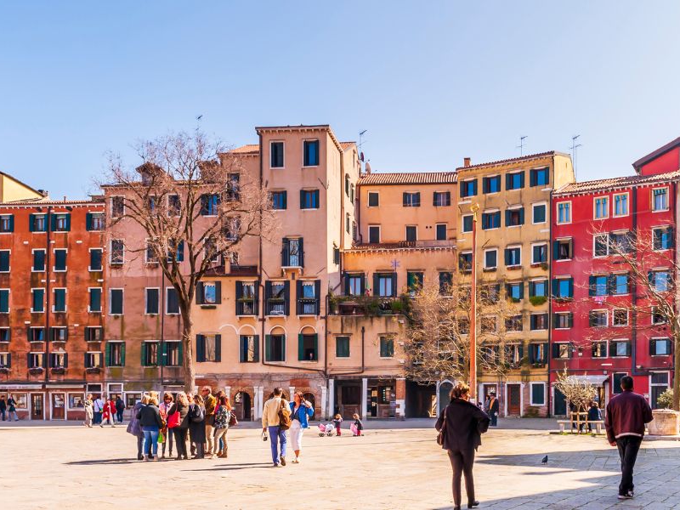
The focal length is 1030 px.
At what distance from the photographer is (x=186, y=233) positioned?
1804 inches

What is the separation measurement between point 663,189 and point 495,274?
11.2 m

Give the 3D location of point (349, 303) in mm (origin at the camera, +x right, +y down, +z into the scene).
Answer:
(580, 2844, 61091)

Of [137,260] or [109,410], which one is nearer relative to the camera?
[109,410]

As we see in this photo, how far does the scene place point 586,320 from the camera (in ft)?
193

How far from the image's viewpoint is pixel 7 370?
64351mm

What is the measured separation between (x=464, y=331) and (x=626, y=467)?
141ft

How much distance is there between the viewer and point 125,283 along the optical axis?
207ft

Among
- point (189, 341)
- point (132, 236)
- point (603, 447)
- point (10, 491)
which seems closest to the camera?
point (10, 491)

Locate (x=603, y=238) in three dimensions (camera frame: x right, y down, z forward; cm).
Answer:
(1495, -94, 5828)

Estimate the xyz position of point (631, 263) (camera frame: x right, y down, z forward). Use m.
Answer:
(9.80, 0.30, 34.62)

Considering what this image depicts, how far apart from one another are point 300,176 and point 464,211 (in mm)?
10850

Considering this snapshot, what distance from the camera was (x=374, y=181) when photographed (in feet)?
231

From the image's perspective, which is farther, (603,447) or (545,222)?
(545,222)

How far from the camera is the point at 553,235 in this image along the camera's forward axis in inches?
2391

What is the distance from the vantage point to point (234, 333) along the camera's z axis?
202ft

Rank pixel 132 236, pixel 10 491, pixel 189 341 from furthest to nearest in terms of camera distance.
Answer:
pixel 132 236, pixel 189 341, pixel 10 491

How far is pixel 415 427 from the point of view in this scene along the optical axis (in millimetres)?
46841

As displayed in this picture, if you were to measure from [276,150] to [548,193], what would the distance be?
16.4 metres

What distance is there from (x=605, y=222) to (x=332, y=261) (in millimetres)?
16073

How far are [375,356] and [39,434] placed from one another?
23.7m

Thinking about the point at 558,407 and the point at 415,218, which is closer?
the point at 558,407

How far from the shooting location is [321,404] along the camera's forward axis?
198 ft
